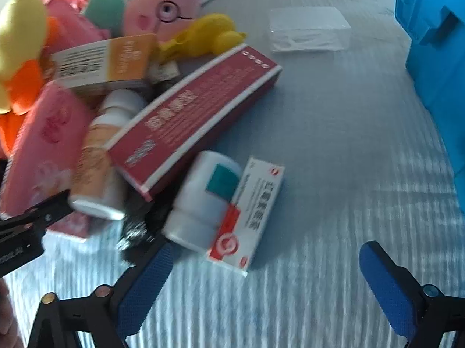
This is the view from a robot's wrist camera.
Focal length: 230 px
(1) Is the white bottle under 2 inches across? Yes or no?
Solution: Yes
(2) To reach the pink pig, does the red-and-white medicine box located at (248, 215) need to go left or right, judging by the image?
Solution: Left
(3) Is the red-and-white medicine box located at (248, 215) too wide to fit between gripper fingers opened all the way to 0.5 inches? Yes or no?
Solution: Yes
(4) On the screen, to get to the pink pig, which vertical direction does the white bottle need to take?
Solution: Up
(5) Up or down in the image: which way must the pink pig move to reach the red-and-white medicine box located at (248, 215)?
Solution: Down
